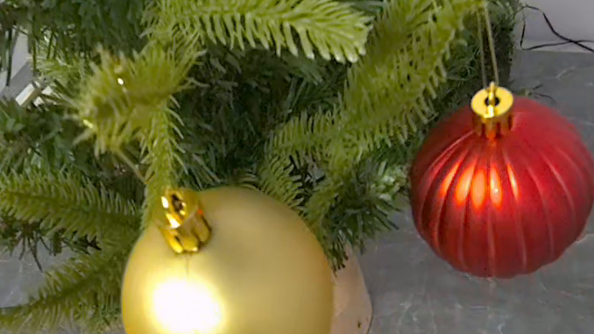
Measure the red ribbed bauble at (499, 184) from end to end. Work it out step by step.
Physical size ≈ 5.3 cm
Edges: (438, 123), (565, 250)
Size in the image = sqrt((565 - 438)^2 + (250 - 123)^2) = 180 px
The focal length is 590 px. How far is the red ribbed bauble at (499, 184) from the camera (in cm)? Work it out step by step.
Depth = focal length * physical size / size in the image = 590 * 5.3 / 180 = 17.4 cm
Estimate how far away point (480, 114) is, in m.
0.175
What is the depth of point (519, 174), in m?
0.175
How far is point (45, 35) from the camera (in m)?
0.226
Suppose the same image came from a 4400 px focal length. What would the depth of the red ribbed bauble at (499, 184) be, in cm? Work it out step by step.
Depth = focal length * physical size / size in the image = 4400 * 5.3 / 180 = 129.6 cm
